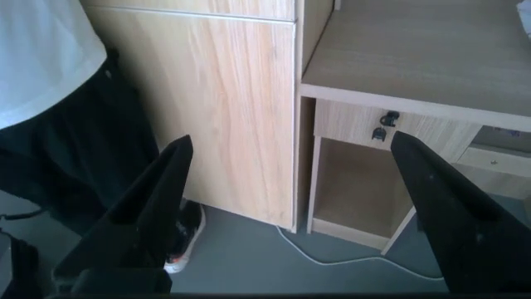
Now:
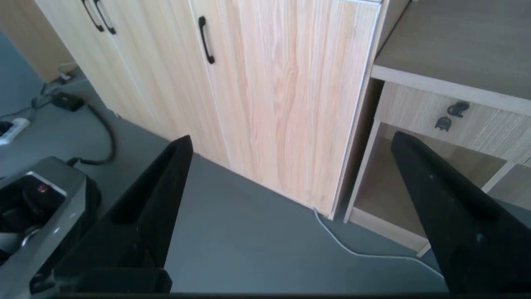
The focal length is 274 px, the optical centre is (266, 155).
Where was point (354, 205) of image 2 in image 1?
[314, 216]
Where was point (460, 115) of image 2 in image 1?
[393, 124]
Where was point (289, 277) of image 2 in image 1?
out of view
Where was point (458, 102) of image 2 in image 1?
[388, 112]
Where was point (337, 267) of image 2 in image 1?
[306, 282]
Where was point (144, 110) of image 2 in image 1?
hidden
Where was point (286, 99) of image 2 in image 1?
[222, 124]
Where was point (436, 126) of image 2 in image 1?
[373, 137]
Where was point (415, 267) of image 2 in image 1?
[382, 265]
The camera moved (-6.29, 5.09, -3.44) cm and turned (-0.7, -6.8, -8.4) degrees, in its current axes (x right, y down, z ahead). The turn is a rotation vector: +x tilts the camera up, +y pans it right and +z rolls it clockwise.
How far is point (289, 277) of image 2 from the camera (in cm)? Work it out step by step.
Same point in image 1: out of view, so can't triangulate
Estimated depth ~ 88.4 cm
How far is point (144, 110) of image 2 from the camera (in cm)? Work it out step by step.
Same point in image 1: hidden, so can't triangulate
Estimated depth ~ 107.3 cm
